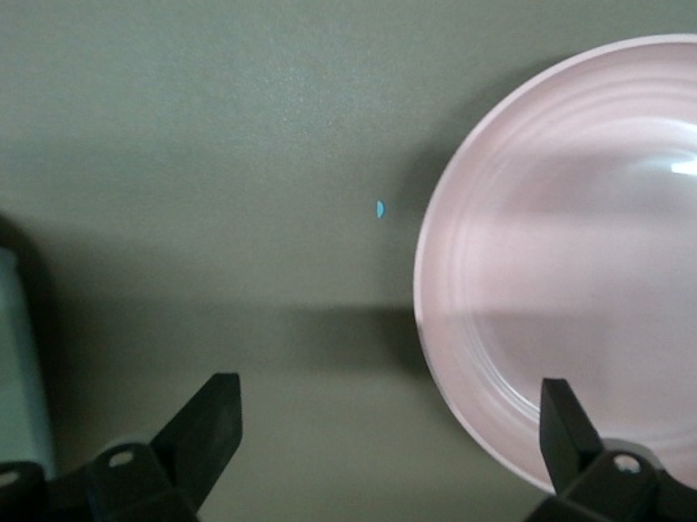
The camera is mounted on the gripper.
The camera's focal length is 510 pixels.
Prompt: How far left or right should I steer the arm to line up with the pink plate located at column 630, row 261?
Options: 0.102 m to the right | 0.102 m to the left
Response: 0.102 m to the right

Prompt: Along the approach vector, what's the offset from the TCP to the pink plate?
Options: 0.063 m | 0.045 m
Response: 0.063 m

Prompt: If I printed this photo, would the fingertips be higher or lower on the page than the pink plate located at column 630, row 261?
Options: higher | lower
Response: lower

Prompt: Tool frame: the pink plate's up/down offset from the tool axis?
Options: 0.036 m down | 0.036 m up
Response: 0.036 m up

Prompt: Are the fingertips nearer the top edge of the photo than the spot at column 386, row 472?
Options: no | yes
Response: yes

